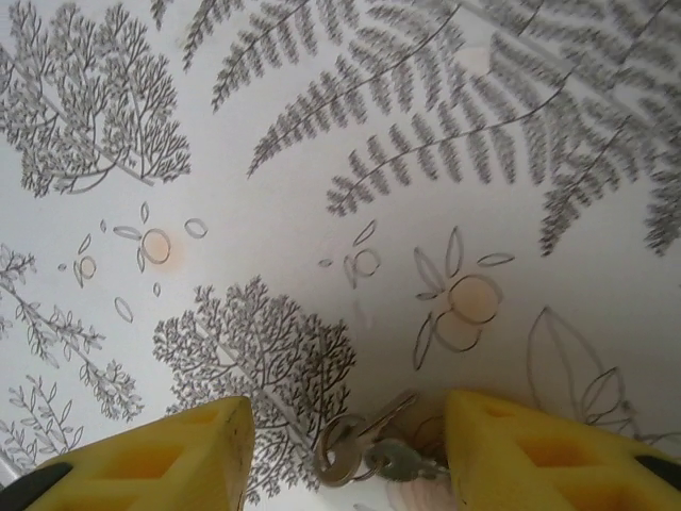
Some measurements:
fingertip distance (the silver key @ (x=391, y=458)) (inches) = 0.6
